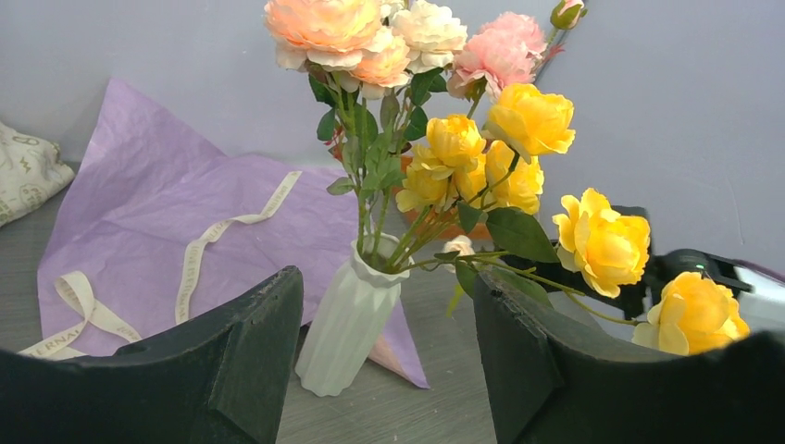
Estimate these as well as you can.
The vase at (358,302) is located 28.0 centimetres from the end effector's fingertips.
